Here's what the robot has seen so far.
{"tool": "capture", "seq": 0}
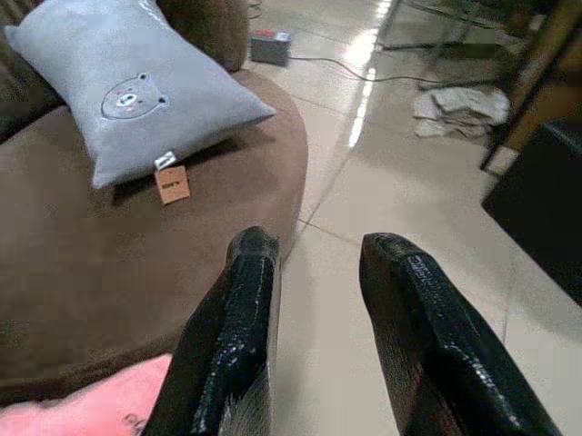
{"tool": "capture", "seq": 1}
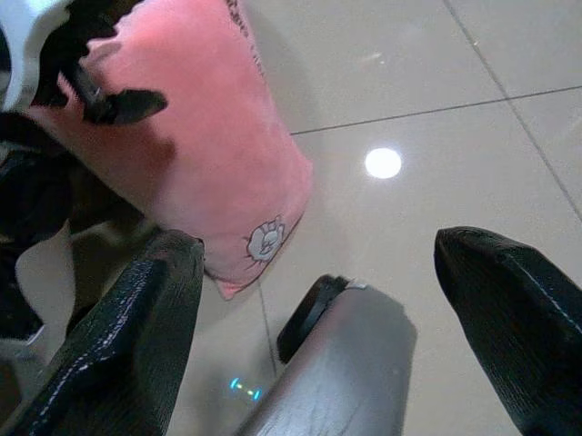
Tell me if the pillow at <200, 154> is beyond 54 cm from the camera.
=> No.
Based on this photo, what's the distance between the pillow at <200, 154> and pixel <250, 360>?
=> About 29.9 cm.
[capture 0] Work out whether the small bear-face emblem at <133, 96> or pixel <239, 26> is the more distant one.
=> Pixel <239, 26>.
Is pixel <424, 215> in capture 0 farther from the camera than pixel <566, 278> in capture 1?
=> Yes.
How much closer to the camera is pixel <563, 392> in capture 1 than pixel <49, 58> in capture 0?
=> 50.3 cm.
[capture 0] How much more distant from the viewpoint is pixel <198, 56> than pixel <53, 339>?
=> About 12.8 cm.
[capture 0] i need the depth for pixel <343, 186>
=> About 109.4 cm.
